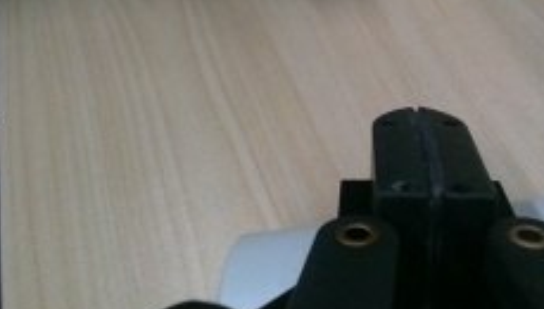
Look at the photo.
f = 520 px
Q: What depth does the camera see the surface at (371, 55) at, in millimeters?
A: 171 millimeters.
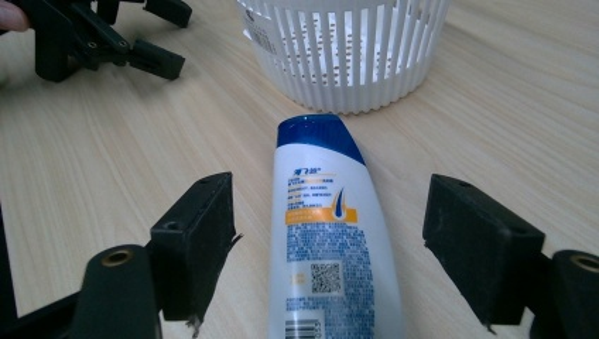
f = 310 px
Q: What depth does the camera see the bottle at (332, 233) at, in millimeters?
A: 144 millimeters.
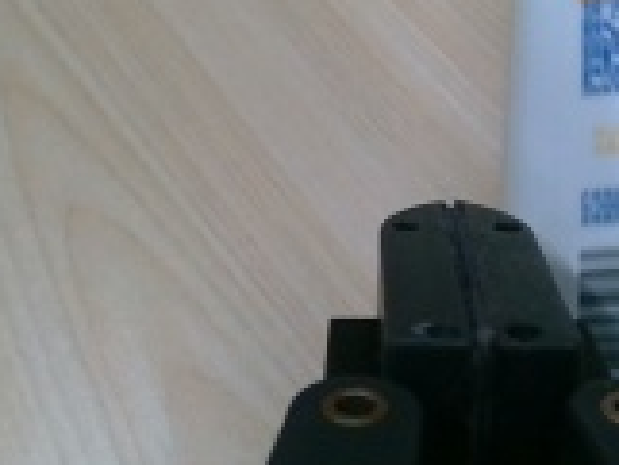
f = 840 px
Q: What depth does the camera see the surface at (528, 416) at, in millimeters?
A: 75 millimeters.
